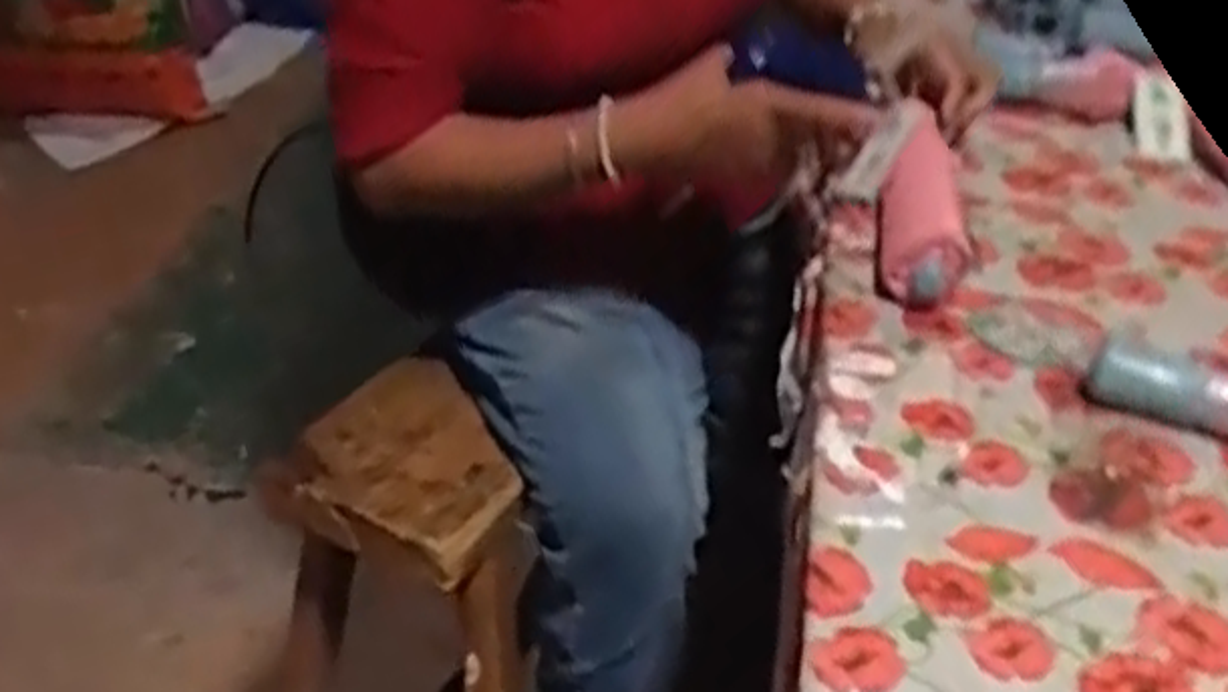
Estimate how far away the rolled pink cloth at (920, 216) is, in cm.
86.2
